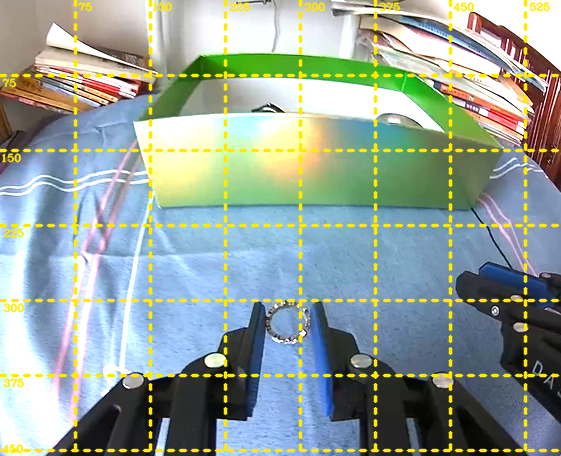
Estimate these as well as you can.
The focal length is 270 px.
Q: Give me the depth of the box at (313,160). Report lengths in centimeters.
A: About 16.8 centimeters
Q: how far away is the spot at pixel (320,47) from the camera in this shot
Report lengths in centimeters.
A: About 46.0 centimeters
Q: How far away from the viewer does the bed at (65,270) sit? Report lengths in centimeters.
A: About 14.9 centimeters
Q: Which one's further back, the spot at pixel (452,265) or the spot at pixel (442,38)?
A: The spot at pixel (442,38)
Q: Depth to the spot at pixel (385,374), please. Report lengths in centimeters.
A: About 6.4 centimeters
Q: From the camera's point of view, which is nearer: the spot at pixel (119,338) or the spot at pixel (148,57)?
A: The spot at pixel (119,338)
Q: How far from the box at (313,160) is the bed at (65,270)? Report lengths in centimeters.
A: About 19.1 centimeters
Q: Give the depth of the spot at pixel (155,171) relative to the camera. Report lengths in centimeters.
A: About 16.6 centimeters
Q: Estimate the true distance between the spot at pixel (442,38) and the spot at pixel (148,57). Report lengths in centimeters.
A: About 50.6 centimeters
